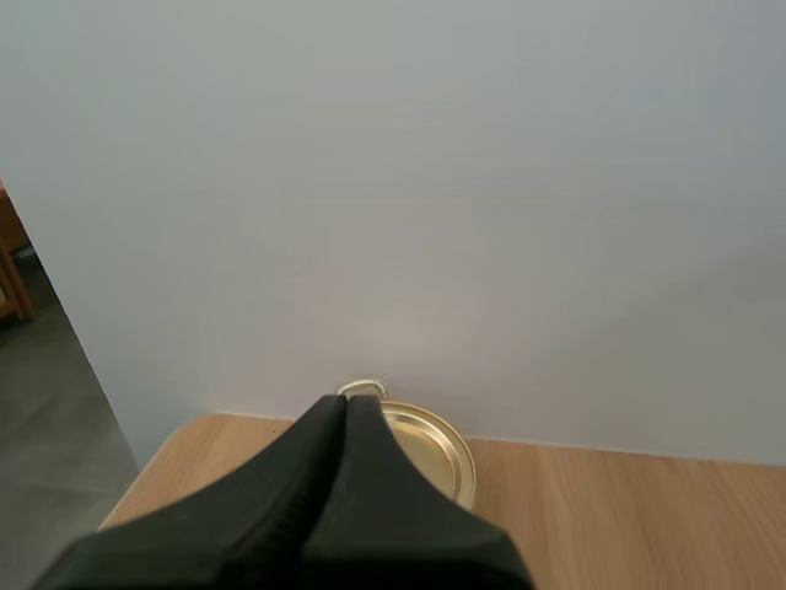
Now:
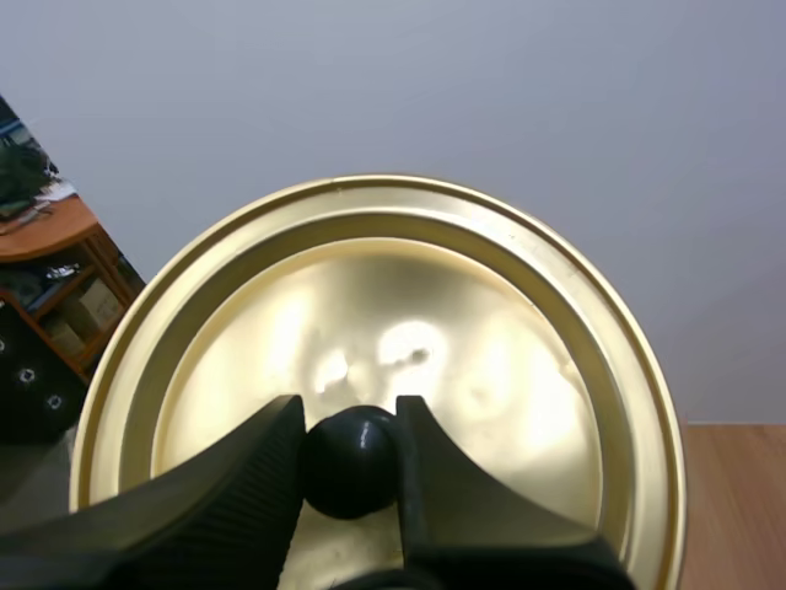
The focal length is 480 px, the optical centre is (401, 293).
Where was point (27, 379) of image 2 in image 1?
out of view
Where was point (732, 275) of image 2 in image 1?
[656, 275]
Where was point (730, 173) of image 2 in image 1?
[663, 153]
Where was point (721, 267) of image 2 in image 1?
[646, 262]
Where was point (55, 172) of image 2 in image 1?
out of view
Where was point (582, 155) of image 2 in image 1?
[524, 104]
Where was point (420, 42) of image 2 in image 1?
out of view
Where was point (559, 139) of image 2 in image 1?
[503, 81]
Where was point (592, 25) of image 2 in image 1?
out of view
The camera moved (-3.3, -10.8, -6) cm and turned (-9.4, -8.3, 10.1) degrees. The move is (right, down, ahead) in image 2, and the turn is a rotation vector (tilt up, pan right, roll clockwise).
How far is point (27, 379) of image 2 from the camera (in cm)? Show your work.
In image 1: out of view, so can't triangulate
Depth by eye ≈ 168.1 cm
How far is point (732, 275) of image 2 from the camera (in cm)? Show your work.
In image 1: (656, 275)
Lens distortion: small
With the camera's turn undone = (656, 275) rotated by (9.4, 8.3, -10.1) degrees = (747, 132)
Parallax in y = 132 − 275 = -143 px
Pixels from centre = 132 − 293 = -161 px
Depth = (focal length × move down − pixels from centre × move ahead) / parallax = (480 × (-10.8) − (-161) × (-6)) / (-143) = (-5184 − 966) / (-143) = -6150 / (-143) = 43.0 cm
